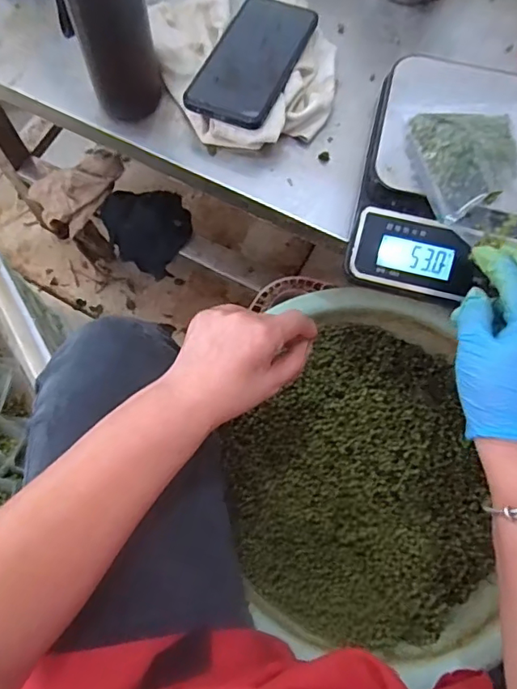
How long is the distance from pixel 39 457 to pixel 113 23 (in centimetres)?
35.5

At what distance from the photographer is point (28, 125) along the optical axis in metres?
0.78

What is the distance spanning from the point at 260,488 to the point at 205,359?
0.721ft

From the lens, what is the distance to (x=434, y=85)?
465 mm

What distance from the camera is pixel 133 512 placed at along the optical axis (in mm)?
341

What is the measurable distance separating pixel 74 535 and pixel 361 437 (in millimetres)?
333

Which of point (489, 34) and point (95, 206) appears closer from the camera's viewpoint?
point (489, 34)

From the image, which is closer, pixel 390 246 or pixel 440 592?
pixel 390 246

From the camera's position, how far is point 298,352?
0.42 m

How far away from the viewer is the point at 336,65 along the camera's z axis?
0.54 m

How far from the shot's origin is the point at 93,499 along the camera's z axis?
1.070 feet

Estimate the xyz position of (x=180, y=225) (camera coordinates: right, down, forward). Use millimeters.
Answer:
(-107, -163, 716)

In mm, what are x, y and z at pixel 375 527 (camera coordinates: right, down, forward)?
(119, 187, 539)

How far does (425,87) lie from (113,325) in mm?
339

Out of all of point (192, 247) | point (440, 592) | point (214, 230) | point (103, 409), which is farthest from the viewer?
point (214, 230)

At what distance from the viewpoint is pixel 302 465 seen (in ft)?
1.85

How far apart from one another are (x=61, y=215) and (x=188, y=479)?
50.2 centimetres

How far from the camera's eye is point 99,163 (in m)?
0.73

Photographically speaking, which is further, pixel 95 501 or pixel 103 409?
pixel 103 409

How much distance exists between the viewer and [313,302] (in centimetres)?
57.9

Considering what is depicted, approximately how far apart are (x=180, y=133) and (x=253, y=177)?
0.289 ft

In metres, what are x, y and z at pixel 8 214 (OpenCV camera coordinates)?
(-0.479, -0.249, 0.992)

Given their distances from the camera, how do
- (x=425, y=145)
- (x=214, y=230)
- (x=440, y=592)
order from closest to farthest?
(x=425, y=145) → (x=440, y=592) → (x=214, y=230)
